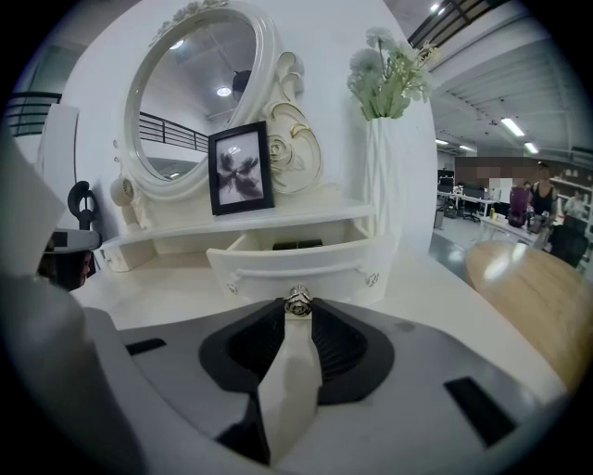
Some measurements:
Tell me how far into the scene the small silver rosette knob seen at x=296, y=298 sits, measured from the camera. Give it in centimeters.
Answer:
Depth: 11.1 centimetres.
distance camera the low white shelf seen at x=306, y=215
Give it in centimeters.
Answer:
Estimated at 15.5 centimetres.
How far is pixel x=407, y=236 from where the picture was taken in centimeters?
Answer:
Estimated at 30.4 centimetres.
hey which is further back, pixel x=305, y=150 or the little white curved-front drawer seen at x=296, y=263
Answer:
Pixel x=305, y=150 is further.
